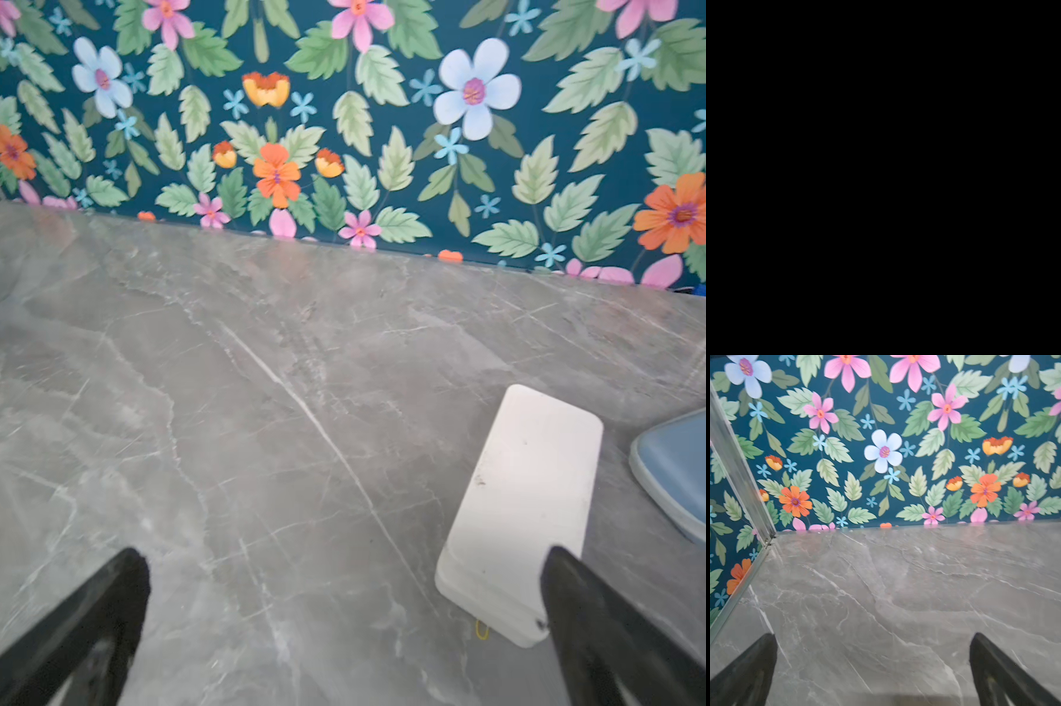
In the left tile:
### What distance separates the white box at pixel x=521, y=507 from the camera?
23.6 centimetres

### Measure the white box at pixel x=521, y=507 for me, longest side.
14.9 centimetres

